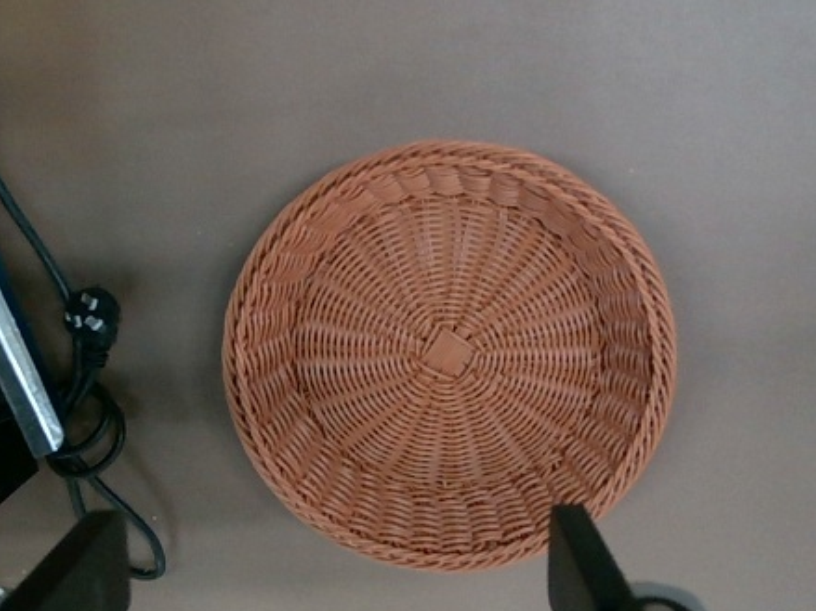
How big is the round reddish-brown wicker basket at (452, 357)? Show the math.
Real size ≈ 29.0 cm
Edge pixels: (223, 355), (673, 355)
Size in the image = 673 − 223 = 450 px
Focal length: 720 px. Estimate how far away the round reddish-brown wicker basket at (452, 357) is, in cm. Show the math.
Distance = focal length × real size / size in the image = 720 × 29.0 / 450 = 46.4 cm
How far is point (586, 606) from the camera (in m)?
0.12
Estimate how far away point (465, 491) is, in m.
0.53
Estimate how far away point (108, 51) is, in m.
0.48
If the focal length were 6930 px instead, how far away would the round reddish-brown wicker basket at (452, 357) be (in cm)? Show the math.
Distance = focal length × real size / size in the image = 6930 × 29.0 / 450 = 446.6 cm
